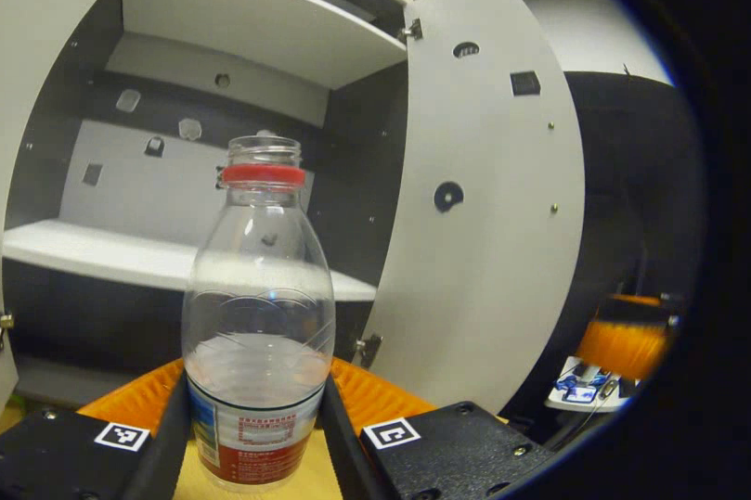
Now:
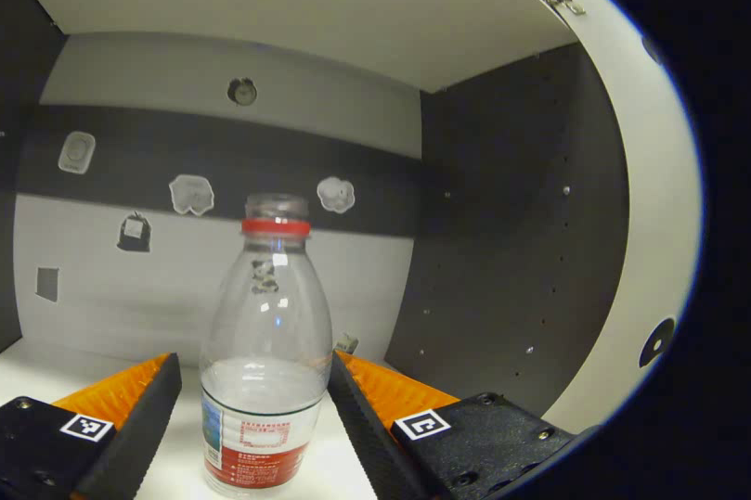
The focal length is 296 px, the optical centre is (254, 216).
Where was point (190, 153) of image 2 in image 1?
[192, 109]
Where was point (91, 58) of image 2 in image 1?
[140, 49]
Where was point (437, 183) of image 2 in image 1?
[334, 139]
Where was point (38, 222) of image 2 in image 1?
[95, 136]
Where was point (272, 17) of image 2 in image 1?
[250, 41]
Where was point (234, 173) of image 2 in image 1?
[215, 121]
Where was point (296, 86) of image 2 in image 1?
[256, 80]
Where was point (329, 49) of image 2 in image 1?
[277, 61]
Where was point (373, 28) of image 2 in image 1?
[302, 51]
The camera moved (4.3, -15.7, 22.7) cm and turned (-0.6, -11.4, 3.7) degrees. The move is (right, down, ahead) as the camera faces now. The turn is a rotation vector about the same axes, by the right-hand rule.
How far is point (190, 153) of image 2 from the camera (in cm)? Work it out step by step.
In image 1: (192, 109)
Lens distortion: too large to triangulate
Depth by eye ~ 31.5 cm
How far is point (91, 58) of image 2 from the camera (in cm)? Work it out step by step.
In image 1: (140, 49)
Lens distortion: too large to triangulate
Depth by eye ~ 27.4 cm
